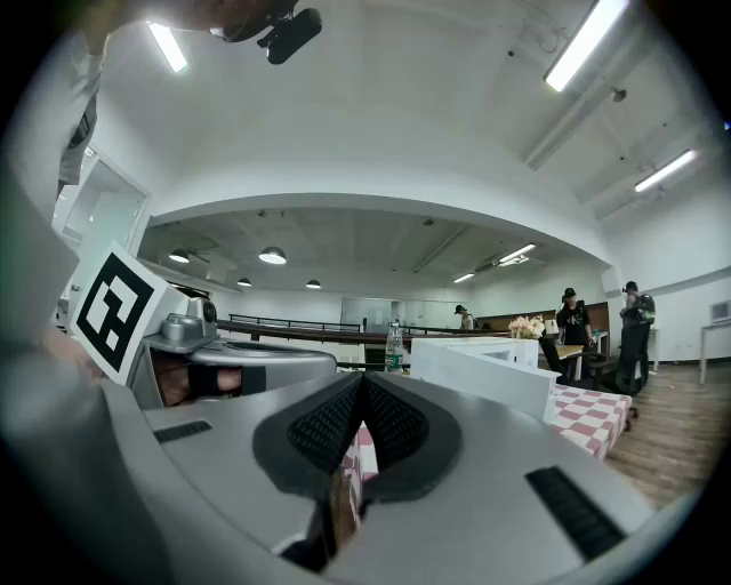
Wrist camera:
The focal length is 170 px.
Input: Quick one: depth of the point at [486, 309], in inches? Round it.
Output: 193 in, roughly.
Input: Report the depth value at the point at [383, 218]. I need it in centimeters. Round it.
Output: Looks like 339 cm.
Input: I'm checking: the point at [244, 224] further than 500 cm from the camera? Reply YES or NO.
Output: NO
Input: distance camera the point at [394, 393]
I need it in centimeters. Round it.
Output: Approximately 8 cm.
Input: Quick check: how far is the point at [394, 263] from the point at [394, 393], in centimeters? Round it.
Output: Roughly 520 cm.
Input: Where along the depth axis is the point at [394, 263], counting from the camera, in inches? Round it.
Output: I'd estimate 202 in.
